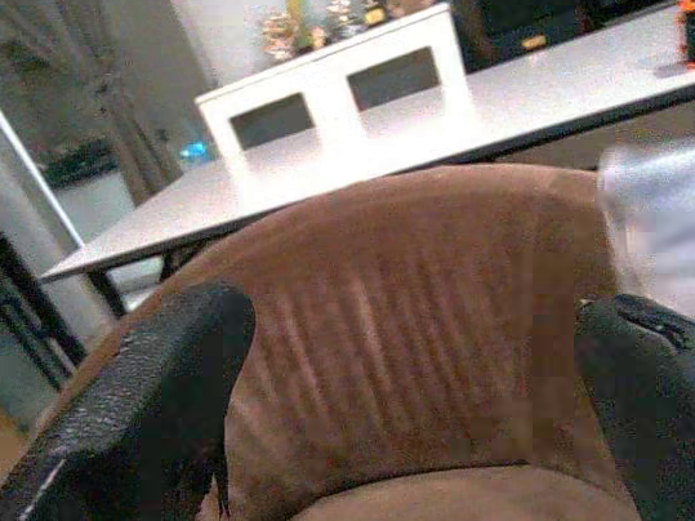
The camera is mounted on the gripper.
[request] Please estimate how far the surface at (181, 346) lies from the surface at (338, 488). Answer in centimeters. Roughly is fine. Format: JSON
[reply] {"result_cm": 70}
[request] Who is nearer to the camera, the surface at (427, 450) or the surface at (553, 433)? Format: JSON
[reply] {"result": "surface at (553, 433)"}
[request] What's the distance from my viewpoint to the surface at (299, 413)? Answer in centimeters. Roughly is fine. Format: JSON
[reply] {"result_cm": 68}
[request] What's farther from the viewpoint: the surface at (338, 488) or the surface at (181, 346)? Format: JSON
[reply] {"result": "surface at (338, 488)"}
[request] What distance is the surface at (493, 412) from the camera at? Answer in centimeters. Roughly is fine. Format: JSON
[reply] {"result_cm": 63}
[request] How far do you reckon the surface at (493, 412) is from the surface at (553, 433)? Answer in centimeters. Roughly is fine. Format: JSON
[reply] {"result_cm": 7}
